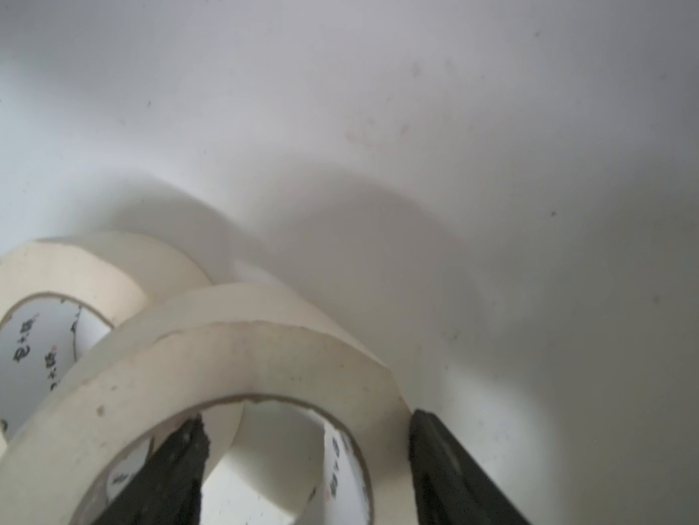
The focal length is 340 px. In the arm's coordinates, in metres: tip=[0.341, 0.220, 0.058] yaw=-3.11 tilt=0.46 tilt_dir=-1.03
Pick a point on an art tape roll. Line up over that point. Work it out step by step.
Art tape roll: pixel (27, 341)
Going straight down, the gripper lands at: (336, 372)
Gap right in the picture ≈ -0.130 m
Gap up in the picture ≈ 0.008 m
Picture right, in the arm's axes = (cos(yaw), sin(yaw)) = (cos(-3.11), sin(-3.11)) = (-1.000, -0.032)
Picture up, in the arm's axes = (-sin(yaw), cos(yaw)) = (0.032, -1.000)
Move = gap right * picture right + gap up * picture up = -0.130 * (-1.000, -0.032) + 0.008 * (0.032, -1.000) = (0.130, -0.004) m
Target = tip + move = (0.341, 0.220) + (0.130, -0.004) = (0.471, 0.216) m
Length of the move = sqrt(0.130^2 + (-0.004)^2) = 0.130 m
Already lined up (within 0.02 m)? 0.130 >= 0.02, so no
